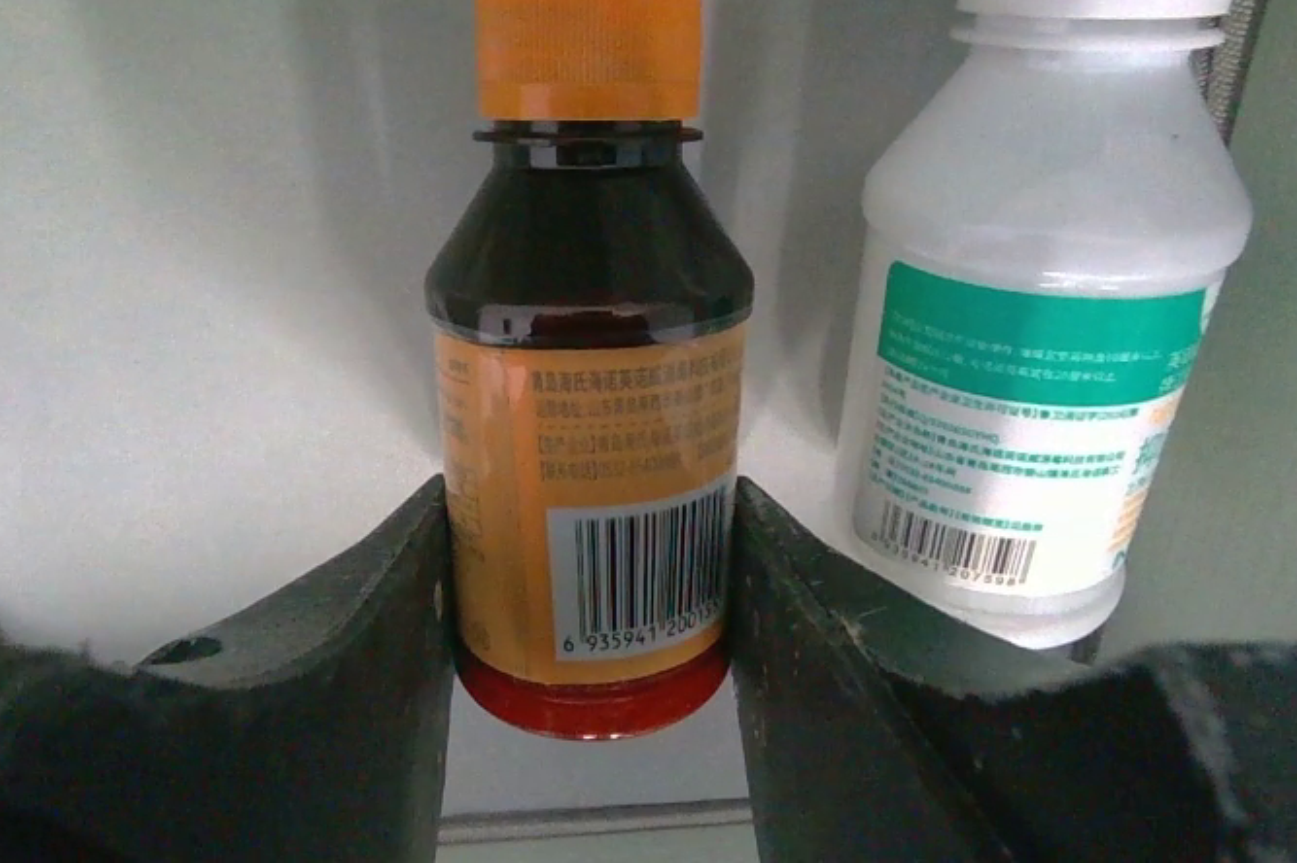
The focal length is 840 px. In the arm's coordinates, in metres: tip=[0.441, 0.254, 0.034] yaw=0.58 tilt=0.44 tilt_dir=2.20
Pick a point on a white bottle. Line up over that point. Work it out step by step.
White bottle: at (1056, 203)
Spot straight below the gripper: (595, 496)
Error right in the picture ≈ 0.055 m
Error up in the picture ≈ 0.058 m
Picture right, in the arm's axes = (cos(yaw), sin(yaw)) = (cos(0.58), sin(0.58)) = (0.836, 0.548)
Picture up, in the arm's axes = (-sin(yaw), cos(yaw)) = (-0.548, 0.836)
Move = error right · picture right + error up · picture up = 0.055 · (0.836, 0.548) + 0.058 · (-0.548, 0.836) = (0.014, 0.079) m
Goal = tip + move = (0.441, 0.254) + (0.014, 0.079) = (0.455, 0.333) m
Distance to move = √(0.014² + 0.079²) = 0.080 m
Lined up already (within 0.02 m)? 0.080 ≥ 0.02, so no
